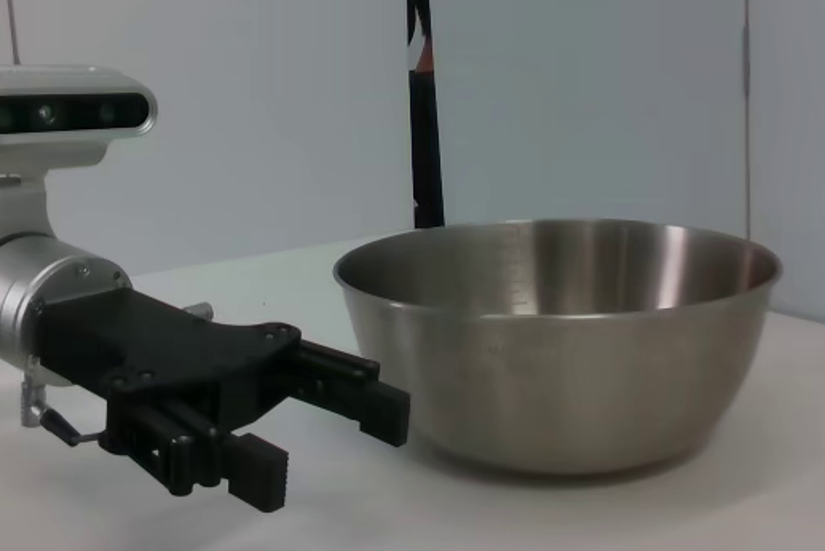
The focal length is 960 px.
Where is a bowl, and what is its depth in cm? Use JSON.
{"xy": [556, 339], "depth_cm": 40.2}
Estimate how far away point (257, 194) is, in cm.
97.6
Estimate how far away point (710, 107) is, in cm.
71.9
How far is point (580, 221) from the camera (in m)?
0.580
